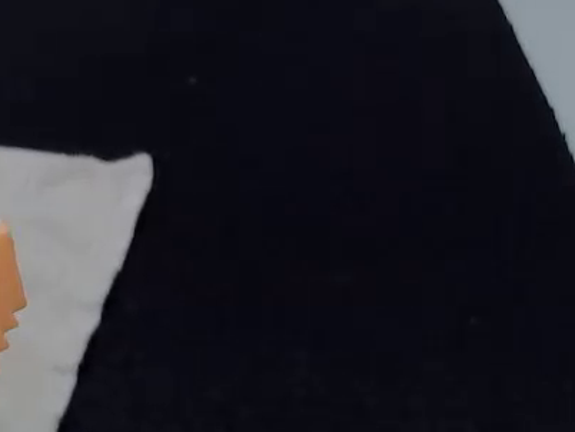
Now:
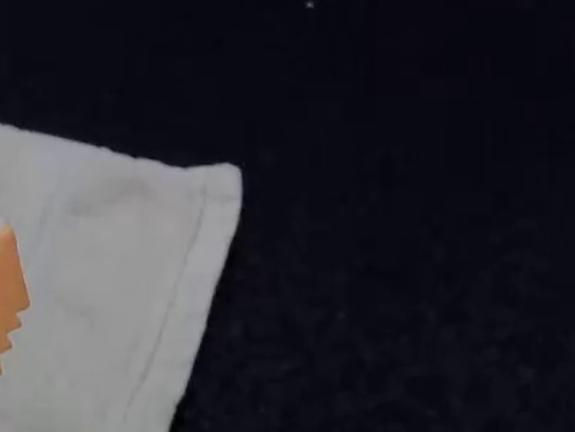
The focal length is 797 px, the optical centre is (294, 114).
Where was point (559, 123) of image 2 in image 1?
[367, 133]
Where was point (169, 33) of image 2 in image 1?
[100, 99]
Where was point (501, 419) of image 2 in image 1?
[333, 280]
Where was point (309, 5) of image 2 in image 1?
[190, 83]
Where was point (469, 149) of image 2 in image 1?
[302, 148]
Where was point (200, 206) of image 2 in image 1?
[126, 181]
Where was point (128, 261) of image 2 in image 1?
[81, 208]
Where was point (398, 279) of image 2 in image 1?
[256, 212]
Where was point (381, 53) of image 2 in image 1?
[241, 104]
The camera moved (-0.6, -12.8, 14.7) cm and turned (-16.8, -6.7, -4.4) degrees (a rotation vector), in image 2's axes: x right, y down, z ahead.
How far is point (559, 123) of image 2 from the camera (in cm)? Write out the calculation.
In image 1: (367, 133)
Lens distortion: too large to triangulate
Depth by eye ≈ 32.0 cm
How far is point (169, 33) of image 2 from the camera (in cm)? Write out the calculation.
In image 1: (100, 99)
Lens distortion: too large to triangulate
Depth by eye ≈ 34.3 cm
